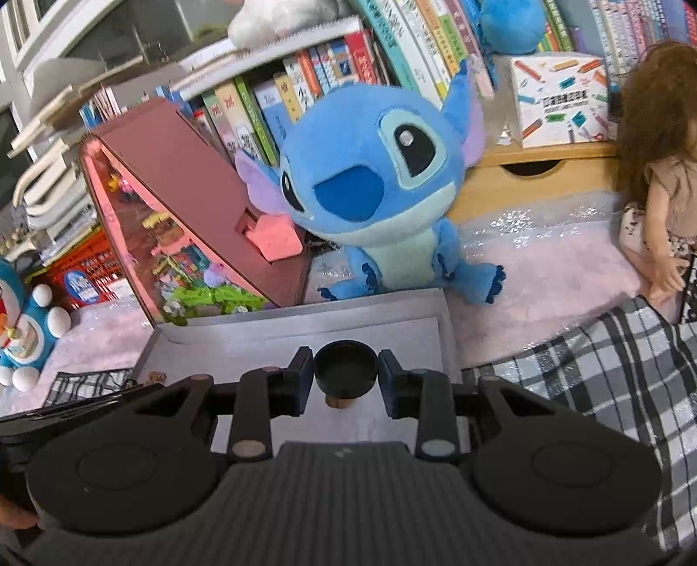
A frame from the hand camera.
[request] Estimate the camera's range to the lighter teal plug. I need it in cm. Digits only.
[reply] Not in this picture.
